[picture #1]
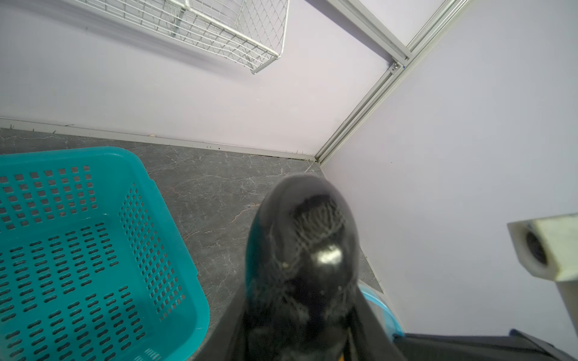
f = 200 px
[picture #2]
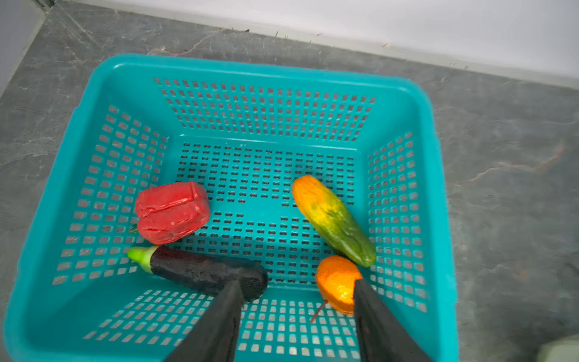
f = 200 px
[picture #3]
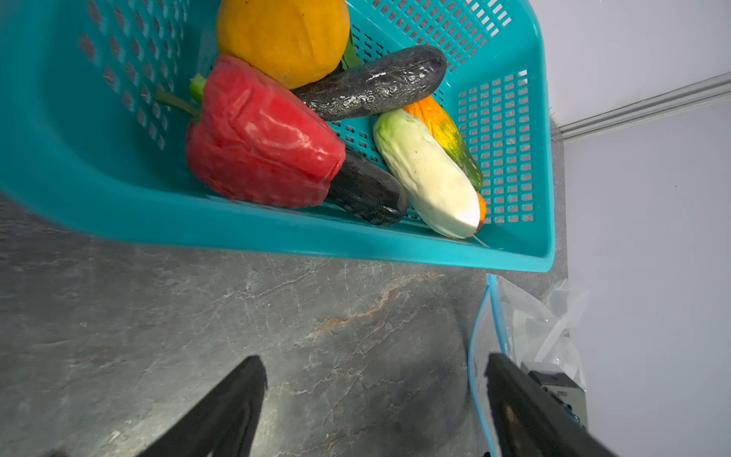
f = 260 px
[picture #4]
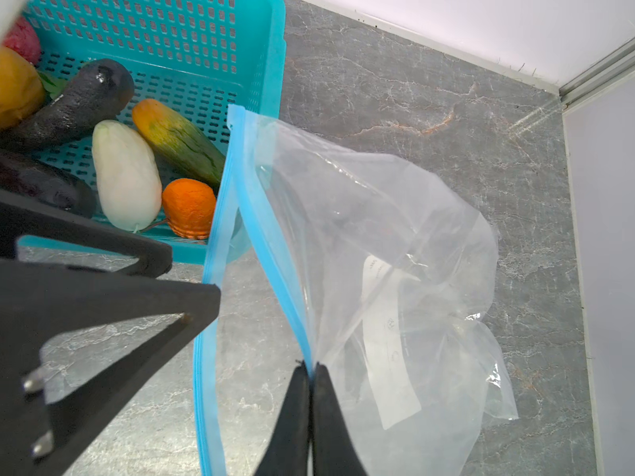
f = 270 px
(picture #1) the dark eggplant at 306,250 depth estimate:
58 mm.
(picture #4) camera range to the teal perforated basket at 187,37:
285 mm.
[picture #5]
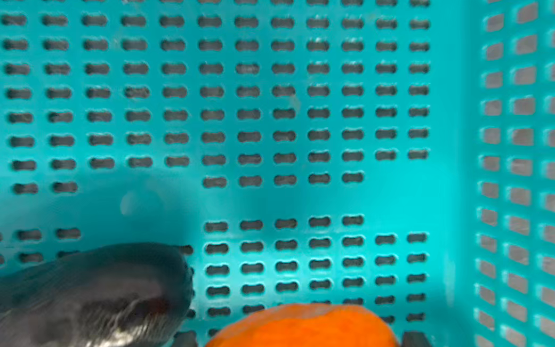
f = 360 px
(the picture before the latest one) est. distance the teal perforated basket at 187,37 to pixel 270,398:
377 mm.
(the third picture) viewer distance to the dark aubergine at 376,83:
201 mm.
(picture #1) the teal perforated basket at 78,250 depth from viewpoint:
279 mm.
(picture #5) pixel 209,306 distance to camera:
162 mm.
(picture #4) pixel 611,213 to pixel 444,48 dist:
351 mm.
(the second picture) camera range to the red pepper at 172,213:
225 mm.
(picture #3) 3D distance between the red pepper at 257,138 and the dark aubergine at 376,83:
125 mm.
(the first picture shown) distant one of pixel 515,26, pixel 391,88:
Pixel 391,88.
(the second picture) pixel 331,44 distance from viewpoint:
366 mm.
